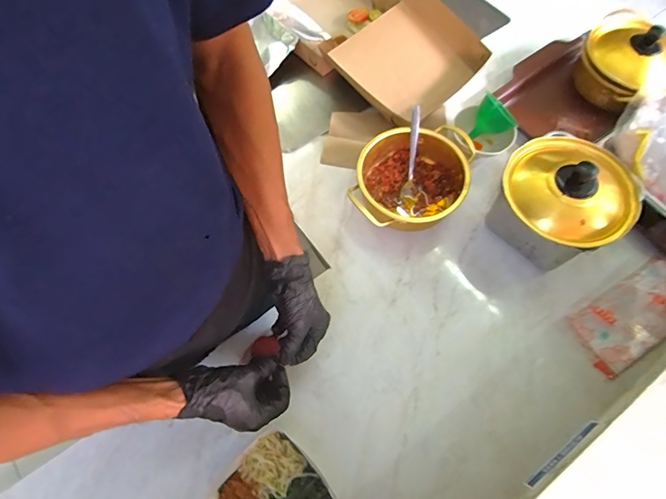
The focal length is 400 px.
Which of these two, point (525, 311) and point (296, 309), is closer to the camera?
point (296, 309)

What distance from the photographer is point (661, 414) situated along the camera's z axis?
355 millimetres

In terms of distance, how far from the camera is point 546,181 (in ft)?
1.796

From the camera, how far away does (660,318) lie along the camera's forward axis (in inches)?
22.97

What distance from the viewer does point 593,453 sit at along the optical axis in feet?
1.143

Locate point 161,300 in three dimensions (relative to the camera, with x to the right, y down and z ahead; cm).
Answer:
(-13.8, 4.1, 32.3)

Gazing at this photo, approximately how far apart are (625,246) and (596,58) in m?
0.340

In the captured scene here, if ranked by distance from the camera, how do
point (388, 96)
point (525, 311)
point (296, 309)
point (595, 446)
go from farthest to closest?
point (388, 96), point (525, 311), point (296, 309), point (595, 446)

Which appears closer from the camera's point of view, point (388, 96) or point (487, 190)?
point (487, 190)

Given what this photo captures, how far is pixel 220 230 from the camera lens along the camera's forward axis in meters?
0.325

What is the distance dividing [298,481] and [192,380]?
7.67 inches

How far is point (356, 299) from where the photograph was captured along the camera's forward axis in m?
0.625

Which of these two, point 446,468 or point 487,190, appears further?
point 487,190

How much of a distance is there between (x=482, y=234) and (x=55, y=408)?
0.610m

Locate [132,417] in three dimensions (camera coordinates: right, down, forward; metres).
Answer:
(-0.191, 0.160, 0.382)

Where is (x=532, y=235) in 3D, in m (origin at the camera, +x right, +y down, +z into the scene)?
(0.285, -0.020, 0.571)

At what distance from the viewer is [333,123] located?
74.6 centimetres

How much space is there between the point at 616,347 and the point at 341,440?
0.418 meters

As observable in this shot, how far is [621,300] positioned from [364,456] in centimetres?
44.7

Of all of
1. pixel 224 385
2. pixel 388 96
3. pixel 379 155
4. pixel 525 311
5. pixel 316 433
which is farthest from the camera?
pixel 388 96

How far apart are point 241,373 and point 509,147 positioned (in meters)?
0.586

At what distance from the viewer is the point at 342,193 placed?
69.7 centimetres

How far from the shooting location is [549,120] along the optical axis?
2.583 feet
